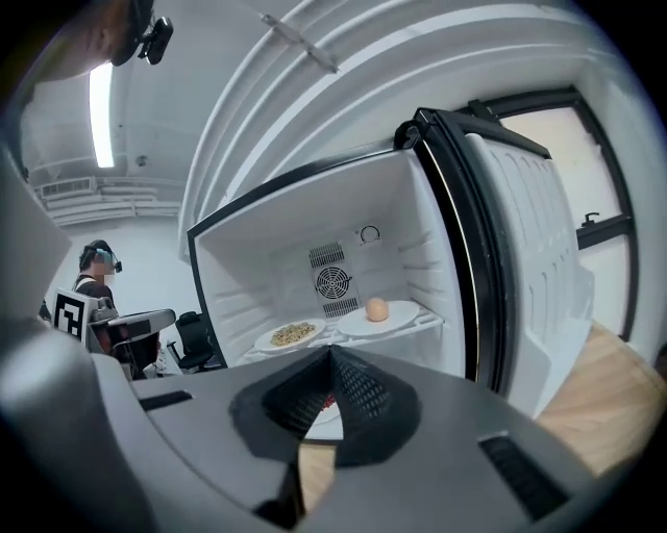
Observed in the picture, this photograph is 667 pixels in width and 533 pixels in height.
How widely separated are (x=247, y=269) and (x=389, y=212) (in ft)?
1.147

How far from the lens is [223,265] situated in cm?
27.6

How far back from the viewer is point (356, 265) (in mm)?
388

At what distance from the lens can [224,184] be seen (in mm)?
1041

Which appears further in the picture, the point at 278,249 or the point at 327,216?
the point at 278,249

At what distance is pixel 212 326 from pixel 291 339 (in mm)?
144

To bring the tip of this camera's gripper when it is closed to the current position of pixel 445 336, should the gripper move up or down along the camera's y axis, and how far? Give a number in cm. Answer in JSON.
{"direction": "down", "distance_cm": 4.7}

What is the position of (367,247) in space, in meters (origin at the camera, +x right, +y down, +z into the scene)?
(0.085, -0.056, 0.382)

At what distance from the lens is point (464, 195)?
12.1 centimetres

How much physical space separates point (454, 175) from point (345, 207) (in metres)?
0.193

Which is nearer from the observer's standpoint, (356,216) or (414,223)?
(414,223)

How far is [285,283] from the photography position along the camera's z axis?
424 millimetres

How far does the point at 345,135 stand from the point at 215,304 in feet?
3.221

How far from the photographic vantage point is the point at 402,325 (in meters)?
0.218

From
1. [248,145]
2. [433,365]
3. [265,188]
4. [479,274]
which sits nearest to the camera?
[479,274]

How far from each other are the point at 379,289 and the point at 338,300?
0.354 feet

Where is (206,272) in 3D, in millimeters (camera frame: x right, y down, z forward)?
(-225, 4, 238)

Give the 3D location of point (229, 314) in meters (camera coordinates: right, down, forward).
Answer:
(-0.198, 0.087, 0.265)

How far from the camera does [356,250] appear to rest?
387 mm

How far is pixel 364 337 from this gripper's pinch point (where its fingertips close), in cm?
13.7

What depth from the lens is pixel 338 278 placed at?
1.278 ft

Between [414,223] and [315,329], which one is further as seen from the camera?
[315,329]

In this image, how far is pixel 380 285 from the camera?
1.238ft

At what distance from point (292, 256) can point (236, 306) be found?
193 mm

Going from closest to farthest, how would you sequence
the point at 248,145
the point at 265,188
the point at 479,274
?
1. the point at 479,274
2. the point at 265,188
3. the point at 248,145

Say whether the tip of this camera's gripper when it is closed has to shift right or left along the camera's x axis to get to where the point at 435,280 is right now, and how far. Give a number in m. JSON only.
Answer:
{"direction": "right", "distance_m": 0.152}

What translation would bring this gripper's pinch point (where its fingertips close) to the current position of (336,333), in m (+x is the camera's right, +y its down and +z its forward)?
(0.013, 0.063, 0.167)
